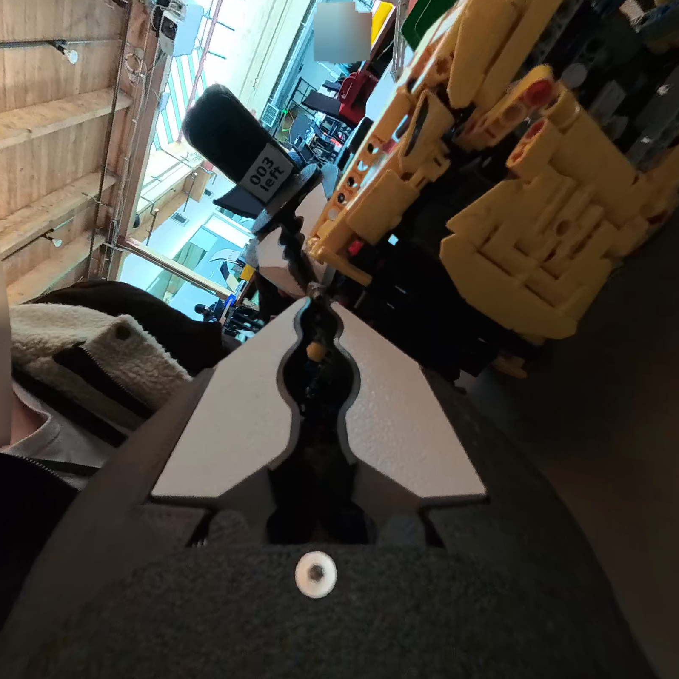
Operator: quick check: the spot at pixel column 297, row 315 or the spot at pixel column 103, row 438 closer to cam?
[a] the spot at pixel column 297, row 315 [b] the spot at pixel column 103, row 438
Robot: a
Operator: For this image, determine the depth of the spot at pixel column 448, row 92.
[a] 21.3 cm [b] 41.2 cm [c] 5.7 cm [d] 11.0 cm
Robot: d
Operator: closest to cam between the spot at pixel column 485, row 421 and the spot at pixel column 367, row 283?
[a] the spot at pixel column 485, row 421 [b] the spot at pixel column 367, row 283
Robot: a
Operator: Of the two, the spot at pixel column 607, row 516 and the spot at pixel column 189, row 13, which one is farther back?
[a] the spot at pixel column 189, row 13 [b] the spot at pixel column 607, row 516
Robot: a
